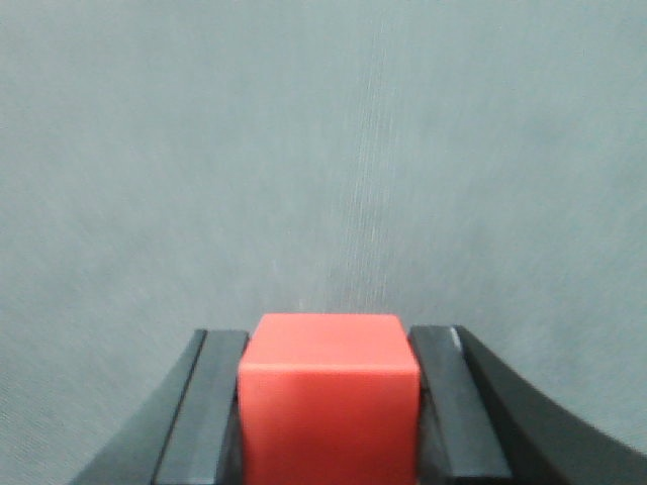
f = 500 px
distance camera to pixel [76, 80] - 417 mm
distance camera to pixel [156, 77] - 415 mm
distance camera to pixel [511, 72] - 394 mm
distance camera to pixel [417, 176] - 344 mm
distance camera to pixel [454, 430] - 80 mm
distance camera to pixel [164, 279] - 311 mm
